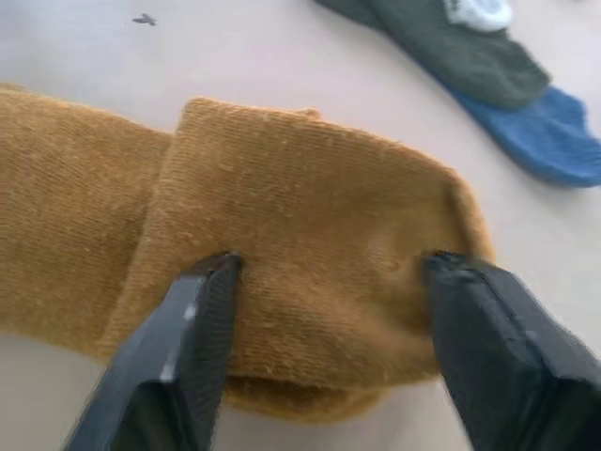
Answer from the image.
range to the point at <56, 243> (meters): 0.10
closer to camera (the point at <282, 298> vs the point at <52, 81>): point at <282, 298>
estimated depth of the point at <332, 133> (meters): 0.10
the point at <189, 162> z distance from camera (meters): 0.10
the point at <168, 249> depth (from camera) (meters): 0.10
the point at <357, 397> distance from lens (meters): 0.10
